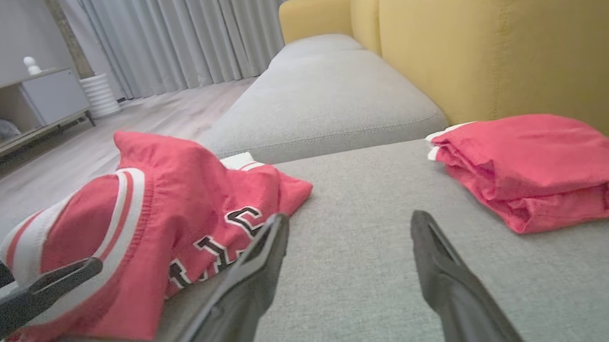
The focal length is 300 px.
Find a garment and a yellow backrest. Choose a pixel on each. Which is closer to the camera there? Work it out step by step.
Garment: pixel (165, 217), depth ≈ 19.5 cm
Yellow backrest: pixel (519, 29), depth ≈ 47.1 cm
Comparison: 19.5 < 47.1
Closer: garment
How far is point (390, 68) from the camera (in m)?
0.998
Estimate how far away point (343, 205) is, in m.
0.291
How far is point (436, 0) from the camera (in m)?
0.669
